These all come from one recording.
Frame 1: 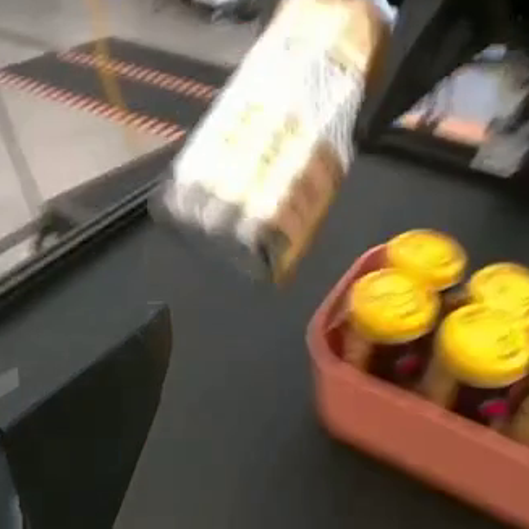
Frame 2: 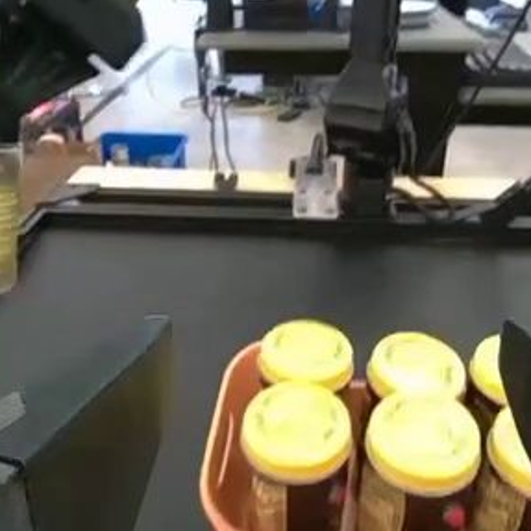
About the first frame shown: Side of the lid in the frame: right.
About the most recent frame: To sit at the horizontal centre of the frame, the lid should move left.
